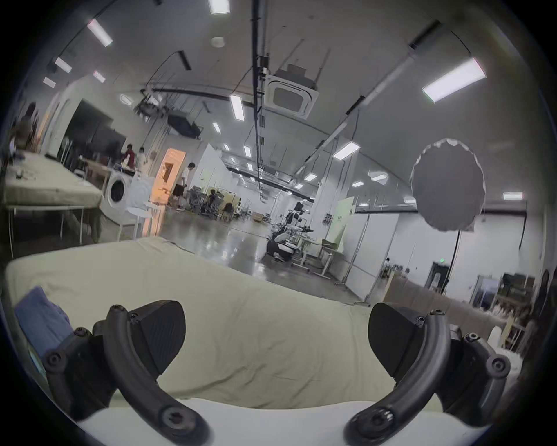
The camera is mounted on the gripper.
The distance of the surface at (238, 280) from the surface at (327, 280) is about 3.2 metres.
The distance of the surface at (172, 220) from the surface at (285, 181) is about 6.0 metres.
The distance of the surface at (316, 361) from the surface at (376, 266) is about 2.8 metres.
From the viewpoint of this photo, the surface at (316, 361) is 0.4 metres away.
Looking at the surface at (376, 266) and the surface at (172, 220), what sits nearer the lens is the surface at (376, 266).
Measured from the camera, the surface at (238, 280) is 1.0 metres away.
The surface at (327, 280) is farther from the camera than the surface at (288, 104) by 0.7 metres.
